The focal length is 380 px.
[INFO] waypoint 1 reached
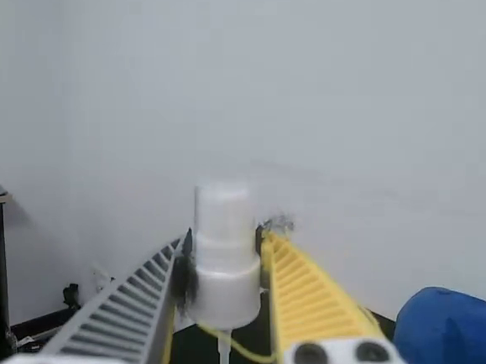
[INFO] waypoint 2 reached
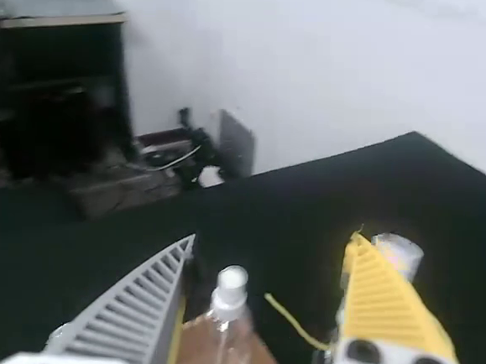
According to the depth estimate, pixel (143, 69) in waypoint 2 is 1.68 m from the camera.
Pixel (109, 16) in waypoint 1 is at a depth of 1.03 m.
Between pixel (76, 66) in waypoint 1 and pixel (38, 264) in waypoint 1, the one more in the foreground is pixel (76, 66) in waypoint 1.
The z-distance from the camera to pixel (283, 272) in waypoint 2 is 0.46 m.
